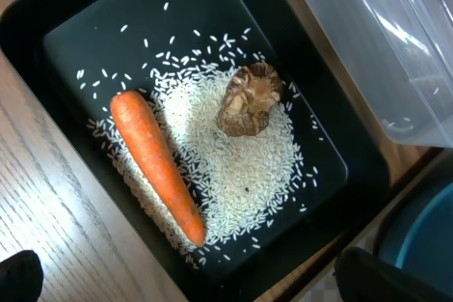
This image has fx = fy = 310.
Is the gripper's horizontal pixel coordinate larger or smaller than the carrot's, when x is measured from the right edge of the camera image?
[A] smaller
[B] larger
[A] smaller

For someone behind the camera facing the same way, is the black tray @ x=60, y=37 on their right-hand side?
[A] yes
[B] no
[B] no

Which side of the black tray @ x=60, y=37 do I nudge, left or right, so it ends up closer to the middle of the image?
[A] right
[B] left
[B] left

